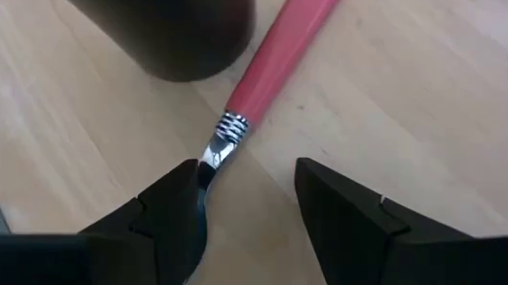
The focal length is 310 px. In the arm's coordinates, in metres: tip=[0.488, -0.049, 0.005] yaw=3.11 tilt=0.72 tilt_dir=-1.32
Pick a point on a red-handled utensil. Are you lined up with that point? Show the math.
Red-handled utensil: at (292, 39)
Where the gripper would land, going straight down: (247, 172)
Gap right in the image ≈ 0.020 m
Gap up in the image ≈ 0.048 m
Image right, in the arm's axes = (cos(yaw), sin(yaw)) = (cos(3.11), sin(3.11)) = (-1.000, 0.032)
Image up, in the arm's axes = (-sin(yaw), cos(yaw)) = (-0.032, -1.000)
Move = gap right · image right + gap up · image up = 0.020 · (-1.000, 0.032) + 0.048 · (-0.032, -1.000) = (-0.022, -0.047) m
Target = tip + move = (0.488, -0.049) + (-0.022, -0.047) = (0.466, -0.096) m
Distance to move = √((-0.022)² + (-0.047)²) = 0.052 m
Lined up (within 0.02 m)? 0.052 ≥ 0.02, so no
